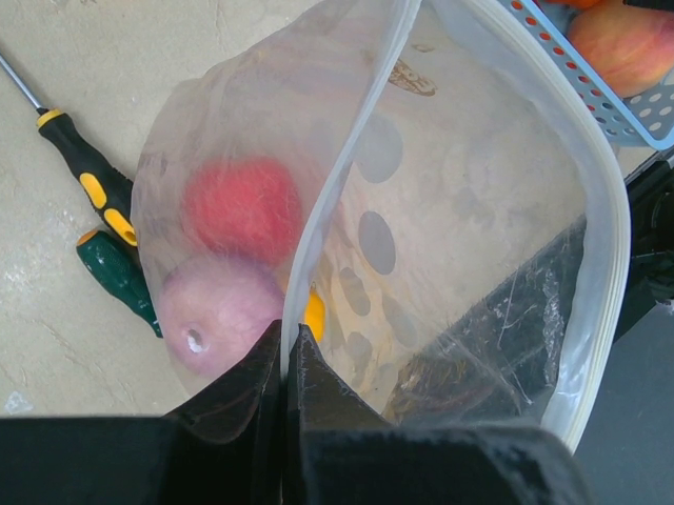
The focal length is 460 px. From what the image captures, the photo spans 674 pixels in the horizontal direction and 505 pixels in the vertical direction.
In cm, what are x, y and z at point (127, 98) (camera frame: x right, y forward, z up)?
(-13.9, 29.3, 10.2)

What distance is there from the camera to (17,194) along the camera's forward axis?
28.1cm

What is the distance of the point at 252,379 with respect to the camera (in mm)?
93

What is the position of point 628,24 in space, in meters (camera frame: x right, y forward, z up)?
(0.213, 0.342, 0.167)

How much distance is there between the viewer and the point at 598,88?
0.315 meters

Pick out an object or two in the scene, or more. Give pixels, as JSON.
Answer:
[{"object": "bag", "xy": [452, 210]}, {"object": "zipper", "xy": [617, 210]}, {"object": "red fruit", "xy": [241, 205]}]

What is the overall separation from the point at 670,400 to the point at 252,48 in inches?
22.24

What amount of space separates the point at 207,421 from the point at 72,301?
28.4 centimetres

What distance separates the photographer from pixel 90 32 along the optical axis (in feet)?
0.917

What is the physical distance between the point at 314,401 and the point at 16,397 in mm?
317

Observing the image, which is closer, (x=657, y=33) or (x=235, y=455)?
(x=235, y=455)

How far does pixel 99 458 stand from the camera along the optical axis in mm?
31

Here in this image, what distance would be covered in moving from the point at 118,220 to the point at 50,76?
0.101 meters

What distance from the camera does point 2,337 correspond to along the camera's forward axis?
0.292m

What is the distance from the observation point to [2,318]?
0.290 metres

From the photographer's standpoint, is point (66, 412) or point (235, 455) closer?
point (235, 455)

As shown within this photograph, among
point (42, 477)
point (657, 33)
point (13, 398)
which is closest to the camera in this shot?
point (42, 477)

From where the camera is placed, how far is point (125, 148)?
298mm
